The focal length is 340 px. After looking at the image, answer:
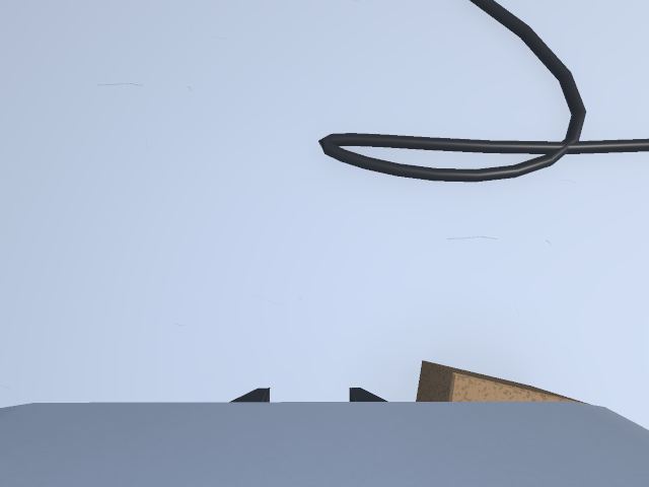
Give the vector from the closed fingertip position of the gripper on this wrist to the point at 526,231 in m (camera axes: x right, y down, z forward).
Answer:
(0.105, -0.066, 0.035)

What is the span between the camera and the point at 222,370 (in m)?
0.15

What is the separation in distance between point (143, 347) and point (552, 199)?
20.8cm

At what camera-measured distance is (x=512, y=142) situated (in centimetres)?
17.3

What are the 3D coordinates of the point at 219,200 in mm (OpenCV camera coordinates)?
(-52, -21, 171)

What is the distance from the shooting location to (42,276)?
16.2 centimetres

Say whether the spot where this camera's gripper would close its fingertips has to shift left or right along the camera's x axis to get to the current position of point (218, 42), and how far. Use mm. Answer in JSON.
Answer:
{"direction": "left", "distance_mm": 53}

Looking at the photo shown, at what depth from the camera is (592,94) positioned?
18.6 centimetres

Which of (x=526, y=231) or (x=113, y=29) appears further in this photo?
(x=113, y=29)

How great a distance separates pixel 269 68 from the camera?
18.8cm

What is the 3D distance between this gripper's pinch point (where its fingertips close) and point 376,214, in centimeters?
8.9

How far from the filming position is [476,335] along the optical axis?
15.8cm

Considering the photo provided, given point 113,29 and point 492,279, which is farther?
point 113,29

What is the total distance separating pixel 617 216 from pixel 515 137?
63 mm

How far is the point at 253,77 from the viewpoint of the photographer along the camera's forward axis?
0.19 m

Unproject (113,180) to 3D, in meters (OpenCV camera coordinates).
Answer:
(-0.106, -0.032, 0.173)

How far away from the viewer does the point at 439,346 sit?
15.7 centimetres

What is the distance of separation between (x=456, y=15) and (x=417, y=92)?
0.06 meters

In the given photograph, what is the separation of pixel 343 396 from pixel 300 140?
0.411 ft

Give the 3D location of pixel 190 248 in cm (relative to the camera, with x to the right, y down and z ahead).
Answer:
(-6.5, 0.2, 16.6)

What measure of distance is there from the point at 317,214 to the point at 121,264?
97mm

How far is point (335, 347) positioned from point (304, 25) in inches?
6.86

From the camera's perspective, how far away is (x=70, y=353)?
0.507ft
